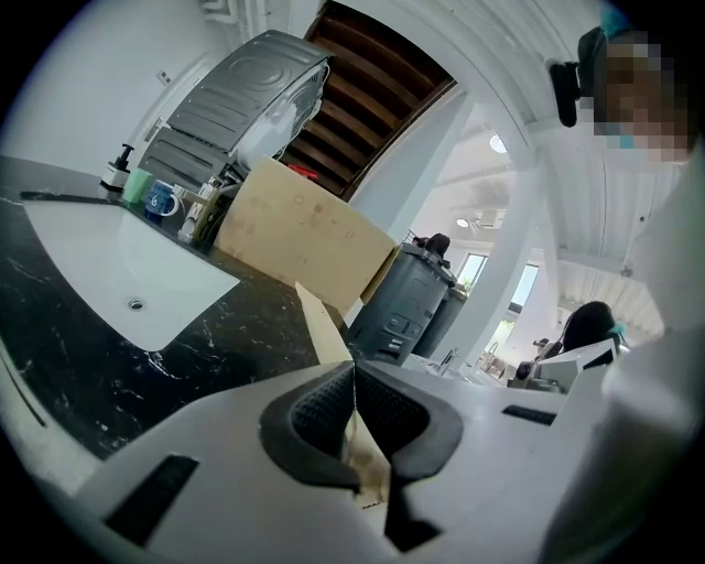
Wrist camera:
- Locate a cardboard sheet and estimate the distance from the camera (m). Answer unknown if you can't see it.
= (296, 238), 0.461 metres
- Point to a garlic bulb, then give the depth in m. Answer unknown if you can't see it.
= unknown
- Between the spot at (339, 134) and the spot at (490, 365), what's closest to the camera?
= spot at (339, 134)
